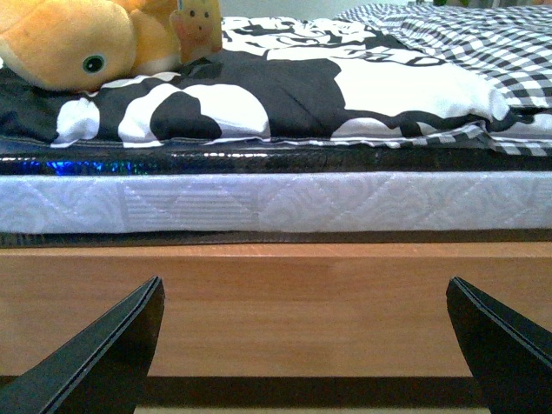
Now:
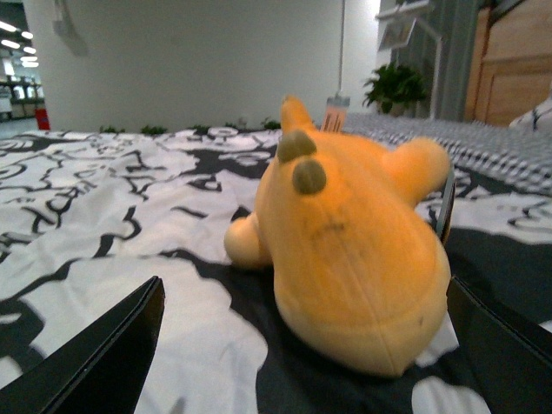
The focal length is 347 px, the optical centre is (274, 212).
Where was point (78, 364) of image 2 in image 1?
on the gripper
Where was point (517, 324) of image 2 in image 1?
on the gripper
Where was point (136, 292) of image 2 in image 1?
on the gripper
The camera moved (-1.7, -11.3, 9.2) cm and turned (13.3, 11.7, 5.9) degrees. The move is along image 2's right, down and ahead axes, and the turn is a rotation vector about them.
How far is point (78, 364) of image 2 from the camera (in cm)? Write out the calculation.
Match in image 1: it moves with the camera, so can't triangulate
Estimated depth ≈ 6.6 cm
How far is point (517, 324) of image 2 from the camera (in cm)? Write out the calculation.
Match in image 1: it moves with the camera, so can't triangulate
Estimated depth ≈ 7.7 cm
